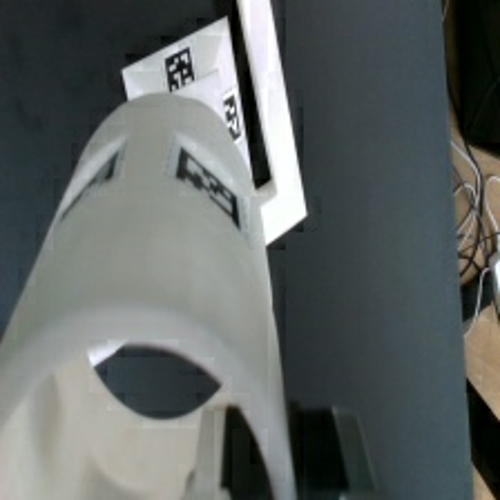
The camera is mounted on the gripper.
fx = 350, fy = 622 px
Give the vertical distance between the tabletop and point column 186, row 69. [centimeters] 1.6 centimeters
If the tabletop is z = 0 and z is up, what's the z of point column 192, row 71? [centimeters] 1.8 centimeters
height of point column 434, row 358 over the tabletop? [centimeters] 0.0 centimeters
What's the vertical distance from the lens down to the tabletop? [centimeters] 30.5 centimeters
